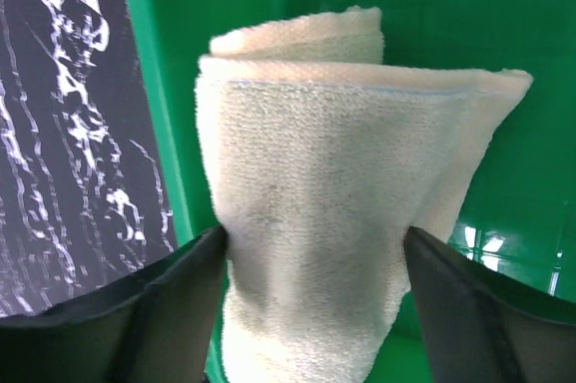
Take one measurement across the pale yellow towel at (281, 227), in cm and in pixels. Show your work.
Physical size ≈ 12.7 cm
Endpoints: (220, 342), (383, 39)
Size in pixels = √((383 − 220)² + (342 − 39)²) = 344 px
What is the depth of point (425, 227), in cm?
14.1
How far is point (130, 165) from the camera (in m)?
0.251
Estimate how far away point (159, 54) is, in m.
0.120
